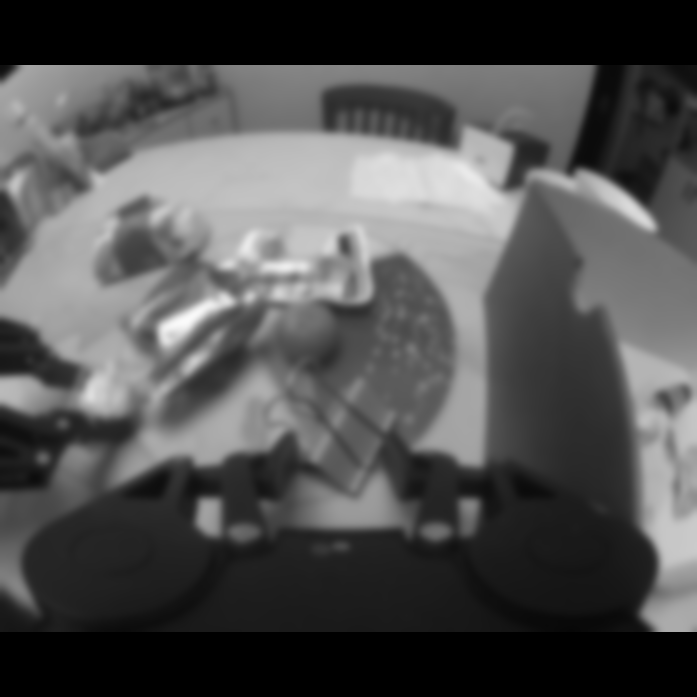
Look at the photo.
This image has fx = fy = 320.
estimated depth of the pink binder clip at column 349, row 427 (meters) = 0.149
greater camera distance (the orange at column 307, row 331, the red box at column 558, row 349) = orange
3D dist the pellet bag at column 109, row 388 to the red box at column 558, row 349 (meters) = 0.227
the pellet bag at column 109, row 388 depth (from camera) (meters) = 0.153
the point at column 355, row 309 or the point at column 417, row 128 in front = point at column 355, row 309
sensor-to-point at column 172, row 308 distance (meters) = 0.173
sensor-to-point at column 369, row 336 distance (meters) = 0.213
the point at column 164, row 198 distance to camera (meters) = 0.231
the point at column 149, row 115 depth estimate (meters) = 0.708
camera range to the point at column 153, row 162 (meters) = 0.443
